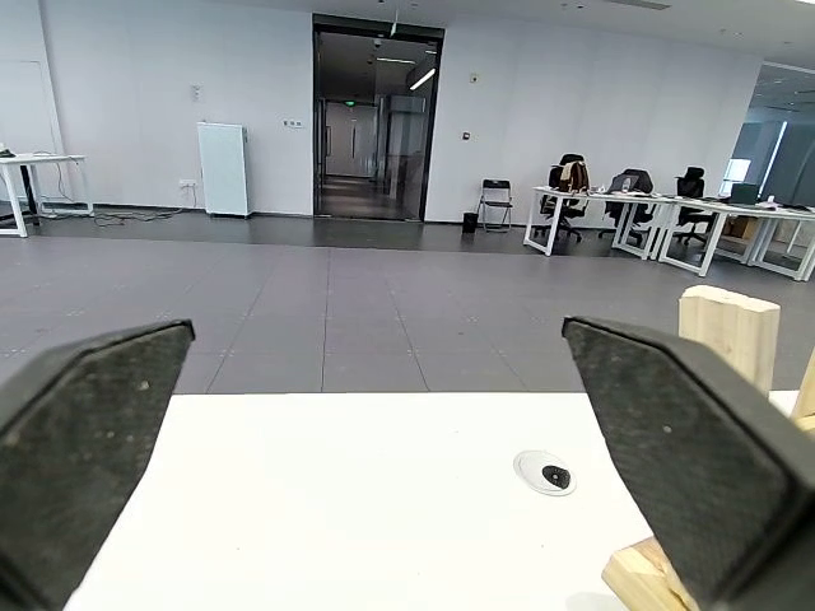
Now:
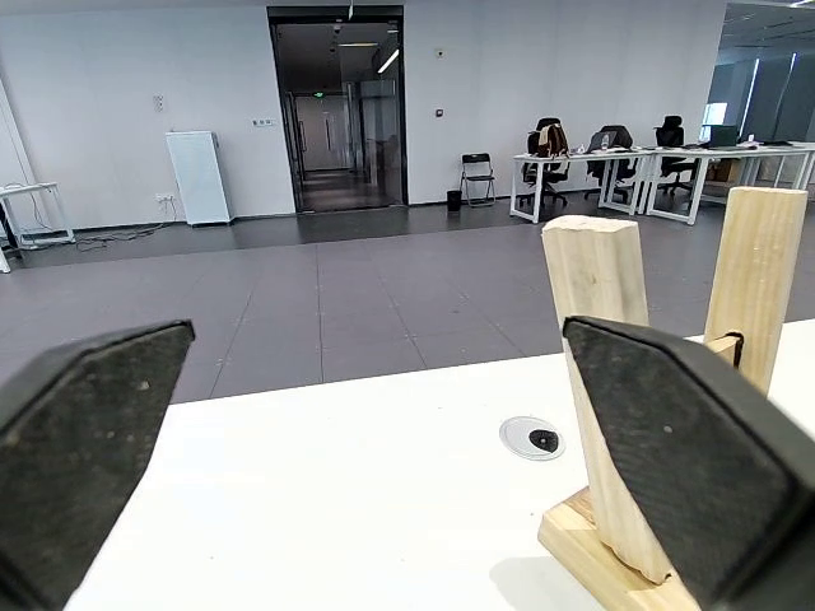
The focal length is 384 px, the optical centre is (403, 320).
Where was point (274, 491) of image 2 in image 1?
[289, 496]
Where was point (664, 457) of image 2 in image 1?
on the gripper
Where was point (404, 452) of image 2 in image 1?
[418, 473]
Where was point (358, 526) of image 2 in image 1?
[371, 542]
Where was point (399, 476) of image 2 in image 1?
[412, 497]
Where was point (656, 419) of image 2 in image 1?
on the gripper
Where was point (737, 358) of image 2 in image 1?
hidden
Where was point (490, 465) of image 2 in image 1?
[503, 497]
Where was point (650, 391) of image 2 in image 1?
on the gripper
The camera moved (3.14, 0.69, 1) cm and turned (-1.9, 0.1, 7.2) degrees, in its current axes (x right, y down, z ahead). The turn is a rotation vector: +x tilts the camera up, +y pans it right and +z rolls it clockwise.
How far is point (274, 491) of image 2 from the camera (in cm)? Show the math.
Match in image 1: (289, 496)
Lens distortion: small
With the camera's turn undone = (289, 496) rotated by (1.9, -0.1, -7.2) degrees = (312, 494)
Shift in x = 312 - 274 = 38 px
Pixels from centre = 312 - 403 = -91 px
Depth = (focal length · move right - pixels from centre · move ahead) / shift = (384 · 3.14 - (-91) · 1) / 38 = (1205.76 - (-91)) / 38 = 1296.76 / 38 = 34.1 cm
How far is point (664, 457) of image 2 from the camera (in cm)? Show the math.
Match in image 1: it moves with the camera, so can't triangulate
Depth by eye ≈ 6.7 cm
